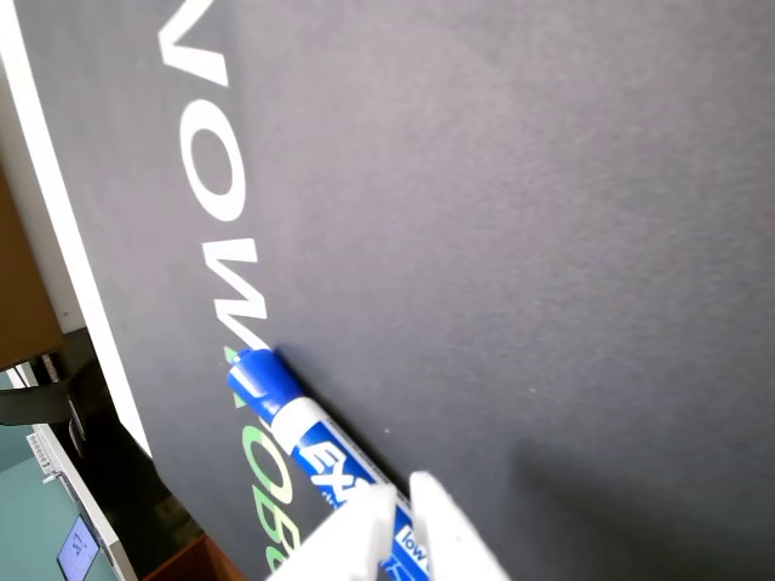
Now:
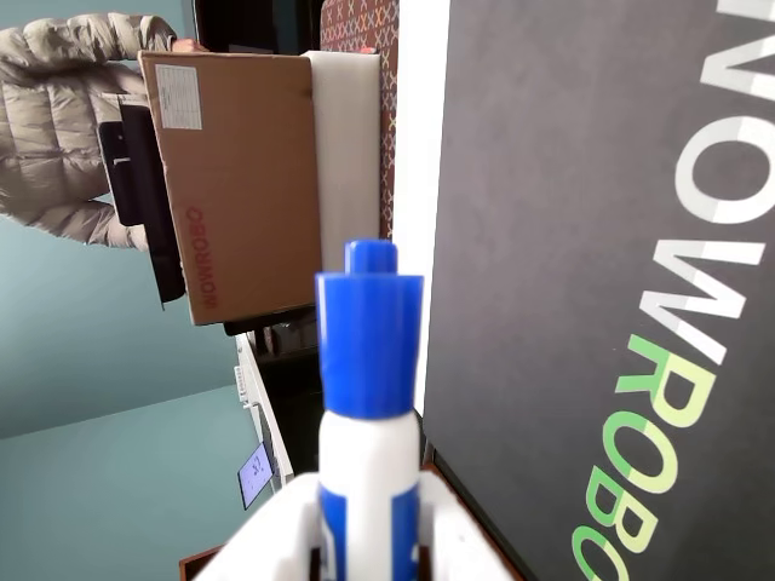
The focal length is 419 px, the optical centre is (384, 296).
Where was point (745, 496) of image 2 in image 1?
hidden
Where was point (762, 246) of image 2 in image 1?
[252, 241]
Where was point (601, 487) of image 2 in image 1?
[262, 505]
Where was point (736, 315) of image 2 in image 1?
[265, 315]
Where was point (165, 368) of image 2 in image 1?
out of view
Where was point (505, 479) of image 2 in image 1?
[216, 513]
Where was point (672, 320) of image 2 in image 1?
[238, 327]
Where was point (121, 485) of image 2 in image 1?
out of view
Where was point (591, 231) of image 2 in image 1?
[166, 240]
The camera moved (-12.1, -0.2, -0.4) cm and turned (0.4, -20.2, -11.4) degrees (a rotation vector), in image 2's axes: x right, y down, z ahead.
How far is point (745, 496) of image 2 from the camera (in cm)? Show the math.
Match in image 1: hidden, so can't triangulate
Depth ~ 16.2 cm
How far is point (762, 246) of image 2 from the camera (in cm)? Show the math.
Match in image 1: (252, 241)
Lens distortion: small
With the camera's turn undone = (252, 241) rotated by (-0.4, 20.2, 11.4) degrees = (415, 237)
Disparity in x = 415 - 762 = -347 px
Pixels from centre = 415 - 384 = 31 px
Depth = (focal length * move right - pixels from centre * move ahead) / disparity = (419 * (-12.1) - 31 * (-0.4)) / (-347) = (-5069.9 - (-12.4)) / (-347) = -5057.5 / (-347) = 14.6 cm
